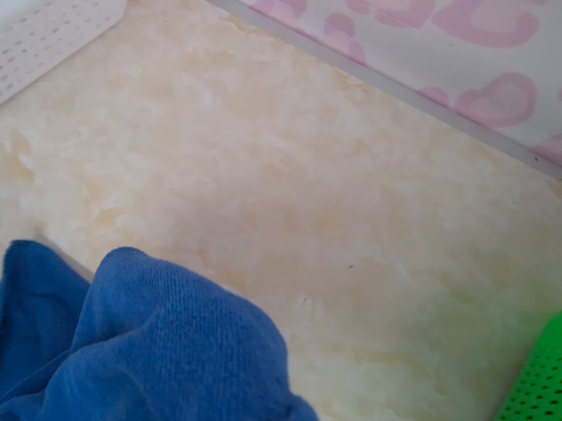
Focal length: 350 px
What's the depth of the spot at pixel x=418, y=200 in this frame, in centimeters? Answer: About 33.8 centimeters.
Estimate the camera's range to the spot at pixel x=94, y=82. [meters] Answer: Around 0.284 meters.
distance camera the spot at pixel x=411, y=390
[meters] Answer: It's roughly 0.281 meters from the lens.
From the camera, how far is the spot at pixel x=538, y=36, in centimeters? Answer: The camera is 33.2 centimeters from the spot at pixel x=538, y=36.
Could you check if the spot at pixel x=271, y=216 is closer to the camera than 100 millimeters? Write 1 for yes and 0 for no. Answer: 0
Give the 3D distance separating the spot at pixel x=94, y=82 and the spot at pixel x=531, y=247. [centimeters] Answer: I get 40.4 centimeters.
